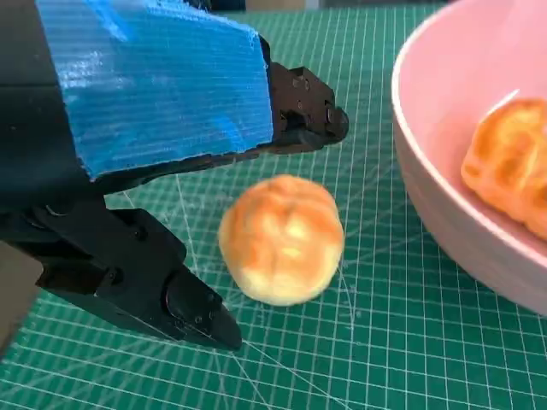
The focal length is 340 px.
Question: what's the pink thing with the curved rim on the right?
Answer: A pink bowl

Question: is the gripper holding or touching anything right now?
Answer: No, its jaws are open and it isn't holding anything.

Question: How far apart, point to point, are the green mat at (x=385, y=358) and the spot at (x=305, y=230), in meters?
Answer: approximately 0.08 metres

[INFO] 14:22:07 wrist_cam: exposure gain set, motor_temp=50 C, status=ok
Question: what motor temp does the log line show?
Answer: 50 C

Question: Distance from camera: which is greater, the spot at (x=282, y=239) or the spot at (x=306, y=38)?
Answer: the spot at (x=306, y=38)

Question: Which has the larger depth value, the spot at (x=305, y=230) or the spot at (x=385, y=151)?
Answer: the spot at (x=385, y=151)

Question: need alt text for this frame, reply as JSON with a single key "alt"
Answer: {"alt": "An open black robot gripper with blue tape near a toy bread roll on a green cutting mat, with a pink bowl holding another bread-like item at right."}

